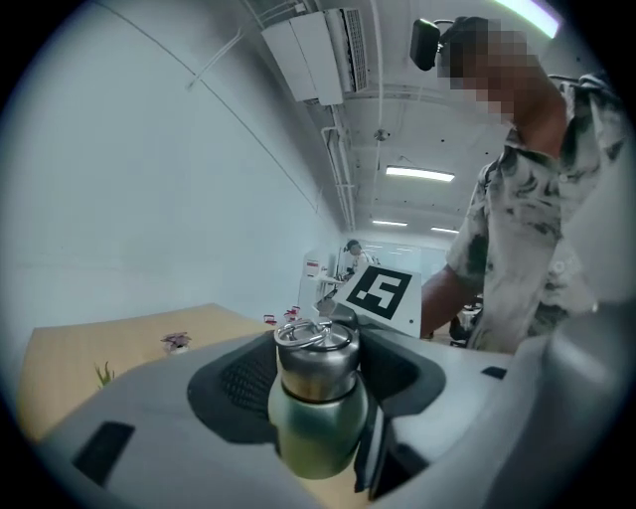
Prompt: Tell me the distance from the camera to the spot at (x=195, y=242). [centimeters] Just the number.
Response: 78

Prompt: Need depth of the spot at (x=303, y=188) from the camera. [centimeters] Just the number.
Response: 234

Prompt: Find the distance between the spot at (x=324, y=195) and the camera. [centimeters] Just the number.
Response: 356

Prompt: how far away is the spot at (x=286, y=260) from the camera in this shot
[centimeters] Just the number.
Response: 206

